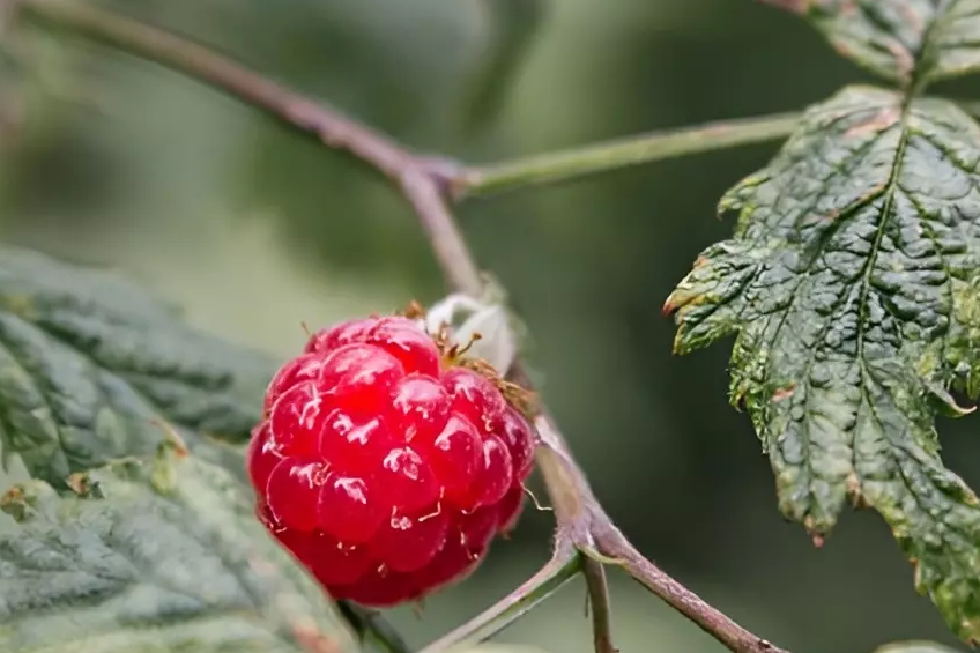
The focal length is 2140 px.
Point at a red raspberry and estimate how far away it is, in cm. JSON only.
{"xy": [386, 462], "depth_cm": 12.1}
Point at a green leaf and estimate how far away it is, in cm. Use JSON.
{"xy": [882, 324], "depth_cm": 11.9}
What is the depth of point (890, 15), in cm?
14.5
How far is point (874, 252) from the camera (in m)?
0.122
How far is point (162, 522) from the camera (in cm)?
10.9
